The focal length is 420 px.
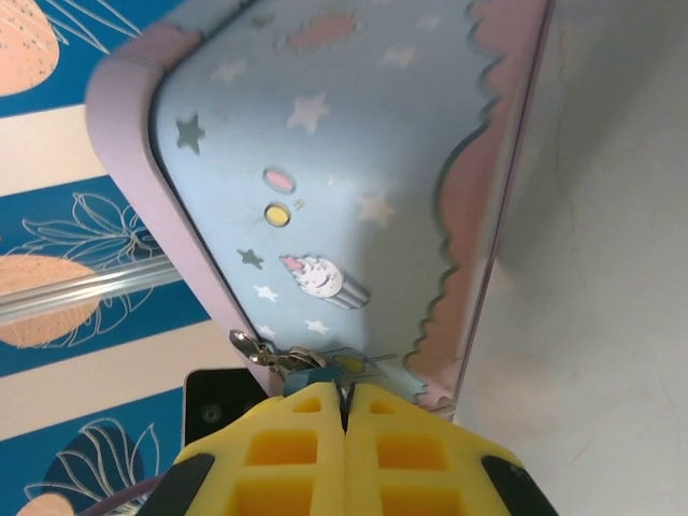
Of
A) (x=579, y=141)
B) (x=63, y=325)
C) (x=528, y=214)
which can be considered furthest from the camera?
(x=63, y=325)

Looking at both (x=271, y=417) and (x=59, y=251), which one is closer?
(x=271, y=417)

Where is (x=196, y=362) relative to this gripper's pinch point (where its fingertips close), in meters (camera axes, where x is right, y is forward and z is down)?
(-0.261, 0.661, 0.157)

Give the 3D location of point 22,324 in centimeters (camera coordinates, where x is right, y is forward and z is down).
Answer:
(-59.2, 77.5, 12.6)

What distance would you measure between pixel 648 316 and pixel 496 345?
12.4 centimetres

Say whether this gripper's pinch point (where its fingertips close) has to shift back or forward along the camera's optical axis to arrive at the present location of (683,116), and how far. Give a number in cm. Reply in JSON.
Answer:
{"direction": "forward", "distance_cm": 2.6}

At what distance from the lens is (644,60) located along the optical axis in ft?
0.42

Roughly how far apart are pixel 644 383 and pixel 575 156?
90 mm

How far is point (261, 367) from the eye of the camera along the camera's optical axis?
12.7 centimetres

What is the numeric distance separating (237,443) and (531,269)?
183 millimetres

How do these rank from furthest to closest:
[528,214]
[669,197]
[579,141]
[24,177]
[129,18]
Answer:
[24,177] > [129,18] > [528,214] > [579,141] > [669,197]

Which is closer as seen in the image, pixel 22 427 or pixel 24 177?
pixel 24 177

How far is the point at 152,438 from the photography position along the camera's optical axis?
0.70m

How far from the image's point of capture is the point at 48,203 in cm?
60.4

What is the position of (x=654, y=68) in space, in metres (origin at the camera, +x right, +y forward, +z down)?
(0.094, 0.125, -0.056)

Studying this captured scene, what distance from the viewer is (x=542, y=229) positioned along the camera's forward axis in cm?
19.4

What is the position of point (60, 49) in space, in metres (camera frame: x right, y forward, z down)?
(-0.289, 0.431, -0.213)

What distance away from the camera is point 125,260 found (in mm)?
785

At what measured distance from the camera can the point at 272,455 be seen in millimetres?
73

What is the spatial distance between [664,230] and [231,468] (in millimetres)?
147

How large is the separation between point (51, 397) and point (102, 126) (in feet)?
2.76

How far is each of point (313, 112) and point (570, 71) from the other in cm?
13.6

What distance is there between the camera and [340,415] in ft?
0.25

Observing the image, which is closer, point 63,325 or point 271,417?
point 271,417

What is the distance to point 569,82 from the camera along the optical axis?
0.16 meters

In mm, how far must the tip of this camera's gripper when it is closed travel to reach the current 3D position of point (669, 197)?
120

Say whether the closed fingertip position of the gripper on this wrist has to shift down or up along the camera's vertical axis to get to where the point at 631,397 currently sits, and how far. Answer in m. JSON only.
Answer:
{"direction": "down", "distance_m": 0.022}
